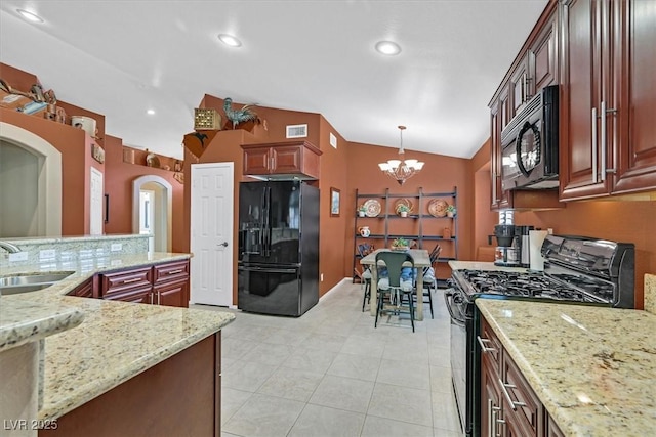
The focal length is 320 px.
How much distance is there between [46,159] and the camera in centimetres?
421

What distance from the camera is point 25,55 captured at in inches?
155

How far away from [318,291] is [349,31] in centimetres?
346

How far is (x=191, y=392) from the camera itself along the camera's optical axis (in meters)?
1.13

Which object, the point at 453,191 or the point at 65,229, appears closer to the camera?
the point at 65,229

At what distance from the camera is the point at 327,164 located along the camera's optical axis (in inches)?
203

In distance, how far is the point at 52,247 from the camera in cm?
269

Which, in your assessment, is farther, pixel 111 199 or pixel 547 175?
pixel 111 199

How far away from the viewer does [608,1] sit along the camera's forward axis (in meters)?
1.12

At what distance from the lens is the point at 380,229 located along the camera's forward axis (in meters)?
6.32

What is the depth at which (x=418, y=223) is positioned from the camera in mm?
6117

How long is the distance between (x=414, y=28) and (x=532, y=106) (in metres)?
1.00

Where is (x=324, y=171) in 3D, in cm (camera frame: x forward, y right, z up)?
(500, -6, 74)

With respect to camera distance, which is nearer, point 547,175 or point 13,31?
point 547,175

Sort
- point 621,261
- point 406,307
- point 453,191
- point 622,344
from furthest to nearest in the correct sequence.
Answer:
1. point 453,191
2. point 406,307
3. point 621,261
4. point 622,344

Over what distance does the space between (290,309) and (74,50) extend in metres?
4.15

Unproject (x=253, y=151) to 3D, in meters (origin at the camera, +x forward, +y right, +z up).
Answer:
(4.42, -1.03, 0.93)

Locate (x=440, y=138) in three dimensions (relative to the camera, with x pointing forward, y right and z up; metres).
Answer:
(4.94, 1.74, 1.24)

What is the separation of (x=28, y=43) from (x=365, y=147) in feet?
16.6

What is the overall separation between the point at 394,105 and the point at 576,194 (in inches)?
109

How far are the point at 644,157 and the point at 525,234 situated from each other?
185 centimetres

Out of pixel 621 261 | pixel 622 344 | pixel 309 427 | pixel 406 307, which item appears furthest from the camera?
pixel 406 307

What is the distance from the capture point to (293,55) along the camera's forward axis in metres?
3.02
